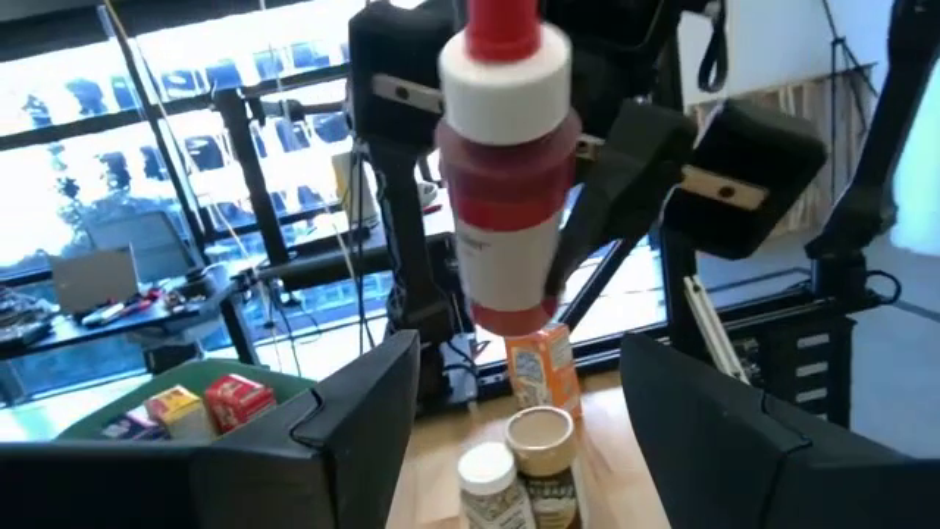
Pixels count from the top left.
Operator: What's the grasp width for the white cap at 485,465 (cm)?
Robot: 4.4 cm
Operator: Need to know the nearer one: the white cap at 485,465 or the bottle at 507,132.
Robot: The bottle
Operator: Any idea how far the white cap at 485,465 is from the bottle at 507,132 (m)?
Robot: 0.326 m
